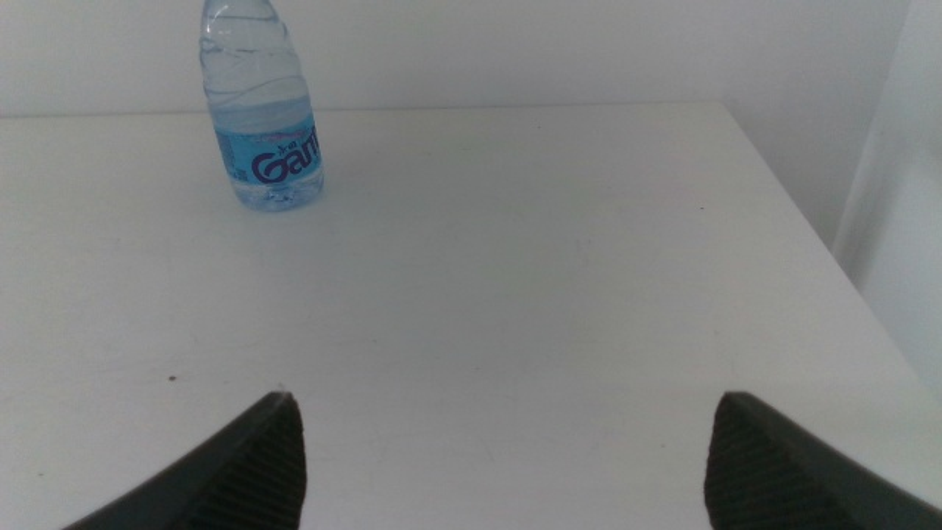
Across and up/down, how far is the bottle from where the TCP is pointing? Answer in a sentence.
Lining up the fingers on the bottle means moving them 14.6 cm to the left and 3.3 cm up.
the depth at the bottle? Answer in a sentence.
Along the camera's viewing axis, the bottle is 42.5 cm out.
